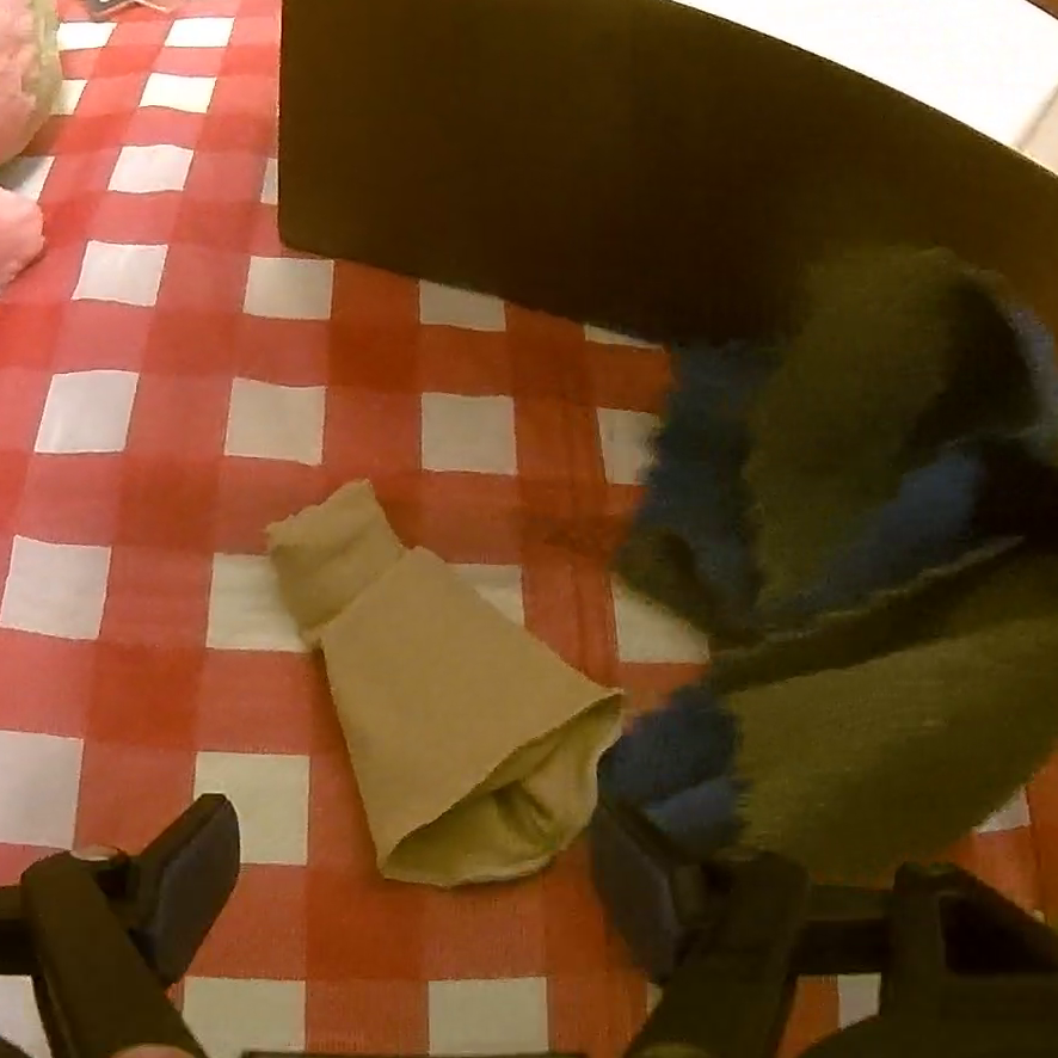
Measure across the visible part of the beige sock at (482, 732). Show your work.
Actual size ≈ 8.5 cm
Endpoints: (416, 549), (532, 870)
Size in the image = √((532 - 416)² + (870 - 549)²) = 341 px
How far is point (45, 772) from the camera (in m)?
0.20
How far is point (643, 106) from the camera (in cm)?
19.9
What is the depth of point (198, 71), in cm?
31.8
